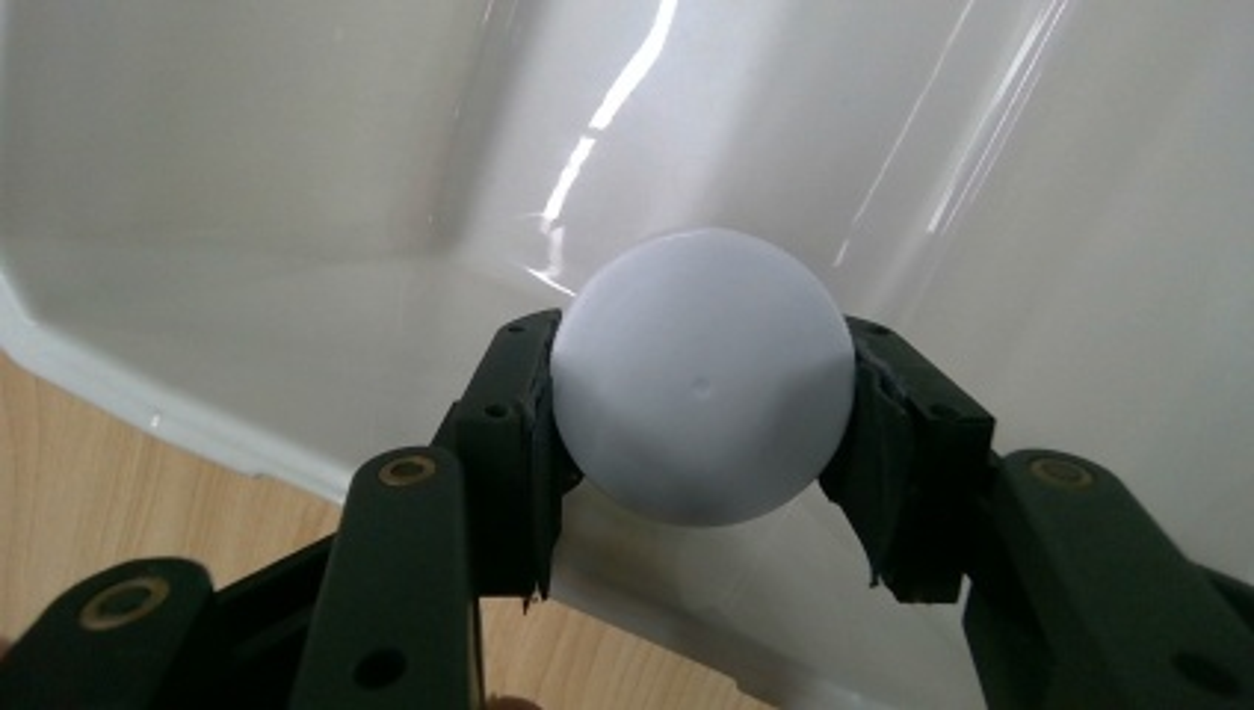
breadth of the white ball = 4.2 cm
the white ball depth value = 8.9 cm
